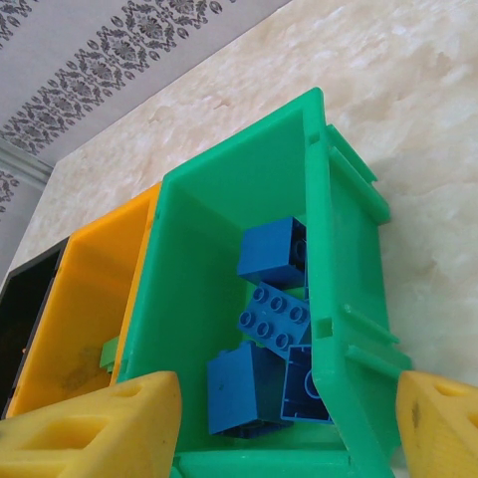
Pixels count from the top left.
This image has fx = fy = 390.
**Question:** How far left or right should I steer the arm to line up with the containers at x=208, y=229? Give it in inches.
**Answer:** Left: 2.0in

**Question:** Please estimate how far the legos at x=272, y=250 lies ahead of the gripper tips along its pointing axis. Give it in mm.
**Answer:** 137mm

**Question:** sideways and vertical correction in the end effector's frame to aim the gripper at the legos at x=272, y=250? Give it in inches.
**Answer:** Left: 0.3in / down: 1.2in

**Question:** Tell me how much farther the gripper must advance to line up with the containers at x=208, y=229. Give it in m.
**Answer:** 0.171m

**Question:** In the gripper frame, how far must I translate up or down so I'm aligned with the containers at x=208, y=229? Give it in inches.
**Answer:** Down: 1.3in

